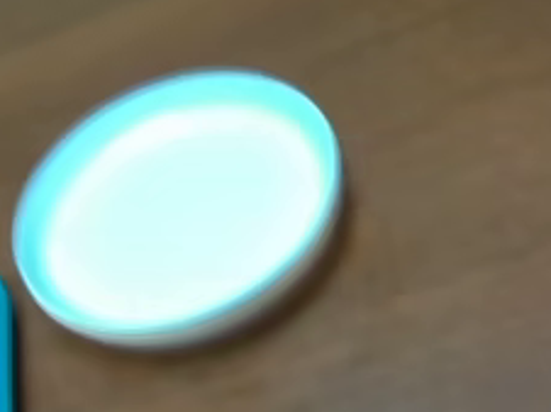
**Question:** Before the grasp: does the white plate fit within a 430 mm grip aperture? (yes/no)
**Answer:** yes

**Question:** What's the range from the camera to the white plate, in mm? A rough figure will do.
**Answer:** The white plate is at a depth of 460 mm.

